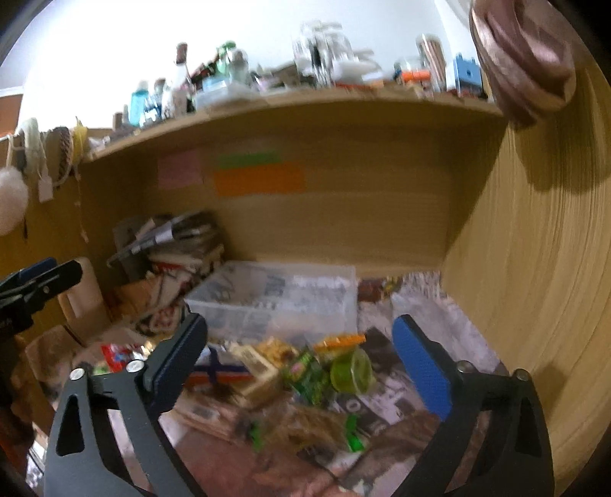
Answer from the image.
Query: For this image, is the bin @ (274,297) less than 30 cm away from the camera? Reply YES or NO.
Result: NO
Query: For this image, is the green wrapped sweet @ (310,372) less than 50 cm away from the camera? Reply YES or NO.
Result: YES
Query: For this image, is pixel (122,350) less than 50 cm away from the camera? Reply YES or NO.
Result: YES
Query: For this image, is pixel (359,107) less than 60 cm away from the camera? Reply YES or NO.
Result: YES
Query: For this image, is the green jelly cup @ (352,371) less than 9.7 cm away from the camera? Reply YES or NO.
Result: NO
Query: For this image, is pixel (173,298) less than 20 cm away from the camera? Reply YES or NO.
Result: NO
